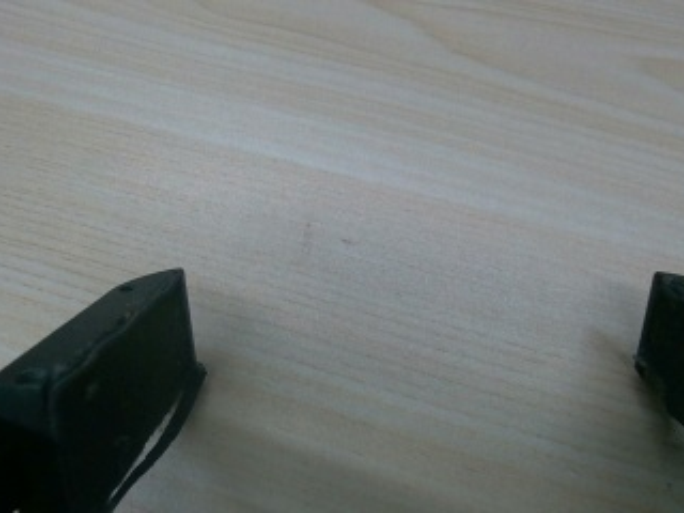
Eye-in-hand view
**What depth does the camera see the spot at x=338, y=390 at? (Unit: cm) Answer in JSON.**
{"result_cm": 9.8}

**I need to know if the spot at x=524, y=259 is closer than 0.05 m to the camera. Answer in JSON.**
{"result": false}

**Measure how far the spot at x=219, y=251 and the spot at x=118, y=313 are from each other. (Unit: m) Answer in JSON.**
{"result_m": 0.046}

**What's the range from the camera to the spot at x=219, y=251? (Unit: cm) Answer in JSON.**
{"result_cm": 11.4}

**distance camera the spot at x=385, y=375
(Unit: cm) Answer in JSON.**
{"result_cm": 9.8}

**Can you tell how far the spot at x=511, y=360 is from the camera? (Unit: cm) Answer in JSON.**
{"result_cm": 9.8}

